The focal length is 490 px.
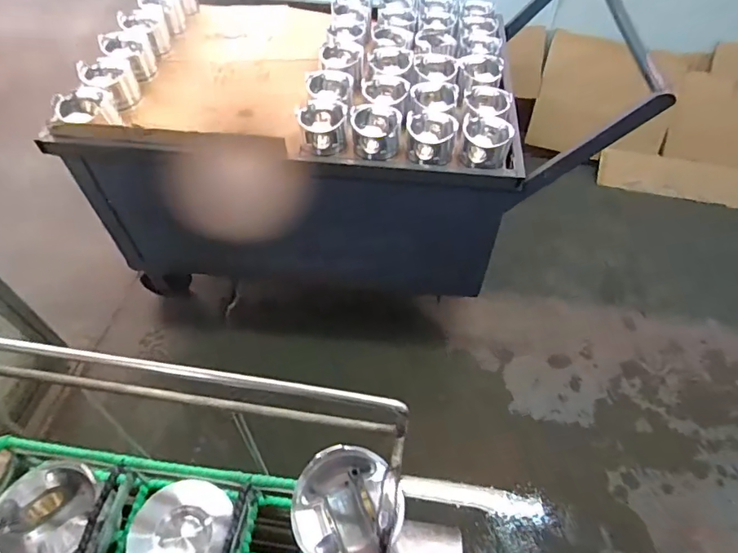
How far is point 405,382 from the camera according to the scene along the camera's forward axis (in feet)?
4.869

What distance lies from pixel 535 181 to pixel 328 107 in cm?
50.1

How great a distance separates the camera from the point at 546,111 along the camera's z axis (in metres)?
2.005

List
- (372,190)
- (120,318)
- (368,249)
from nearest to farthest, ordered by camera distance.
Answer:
(372,190) < (368,249) < (120,318)

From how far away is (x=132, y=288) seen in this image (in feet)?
5.258

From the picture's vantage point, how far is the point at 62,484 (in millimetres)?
633

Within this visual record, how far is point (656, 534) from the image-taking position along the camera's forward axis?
125.1cm

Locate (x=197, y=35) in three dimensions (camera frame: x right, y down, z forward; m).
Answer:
(-0.494, -0.702, 1.422)

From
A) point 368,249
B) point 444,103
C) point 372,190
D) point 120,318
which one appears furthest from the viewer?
point 120,318

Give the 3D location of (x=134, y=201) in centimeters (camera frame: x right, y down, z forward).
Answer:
(-61.8, -20.2, 132.3)

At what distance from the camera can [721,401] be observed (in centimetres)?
148.9

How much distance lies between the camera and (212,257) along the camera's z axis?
148.4cm

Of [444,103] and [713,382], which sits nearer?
[444,103]

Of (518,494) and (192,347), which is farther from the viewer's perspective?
(192,347)

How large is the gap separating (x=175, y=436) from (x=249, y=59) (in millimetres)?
1093

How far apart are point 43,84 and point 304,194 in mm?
1654

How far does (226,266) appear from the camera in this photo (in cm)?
150.9

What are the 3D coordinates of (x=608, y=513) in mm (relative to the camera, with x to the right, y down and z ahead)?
(635, 624, 1280)

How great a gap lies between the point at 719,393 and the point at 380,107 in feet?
4.487

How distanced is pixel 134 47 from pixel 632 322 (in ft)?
5.496

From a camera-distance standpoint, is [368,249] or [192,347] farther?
[192,347]

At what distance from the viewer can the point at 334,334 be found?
154.0 centimetres

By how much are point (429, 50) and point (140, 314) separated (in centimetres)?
119.0
